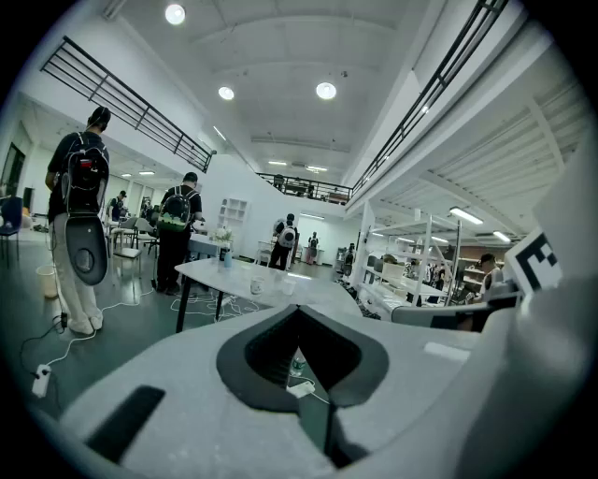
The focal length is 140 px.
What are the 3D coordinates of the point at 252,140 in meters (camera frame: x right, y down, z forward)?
(-2.414, -4.967, 6.351)

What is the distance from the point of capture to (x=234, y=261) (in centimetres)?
123.1

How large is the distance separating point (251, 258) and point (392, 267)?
3.782 meters

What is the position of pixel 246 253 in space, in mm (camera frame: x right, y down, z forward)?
(-1682, 538, 4313)

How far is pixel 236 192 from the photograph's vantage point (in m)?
4.456

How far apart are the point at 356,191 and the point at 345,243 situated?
2290 millimetres

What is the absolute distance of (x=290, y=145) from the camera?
6.347 meters

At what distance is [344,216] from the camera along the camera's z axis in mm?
5804

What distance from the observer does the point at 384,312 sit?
210.8 cm

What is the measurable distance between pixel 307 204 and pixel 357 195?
212.5cm

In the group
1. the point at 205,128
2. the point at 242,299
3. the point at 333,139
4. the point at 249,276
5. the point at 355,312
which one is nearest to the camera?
the point at 355,312

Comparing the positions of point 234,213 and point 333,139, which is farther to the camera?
point 333,139

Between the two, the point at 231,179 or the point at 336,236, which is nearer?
the point at 231,179

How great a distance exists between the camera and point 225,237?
3.282 feet

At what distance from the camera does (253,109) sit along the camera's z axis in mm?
4281

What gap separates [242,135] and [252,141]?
0.679 m

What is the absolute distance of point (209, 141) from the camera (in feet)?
14.874
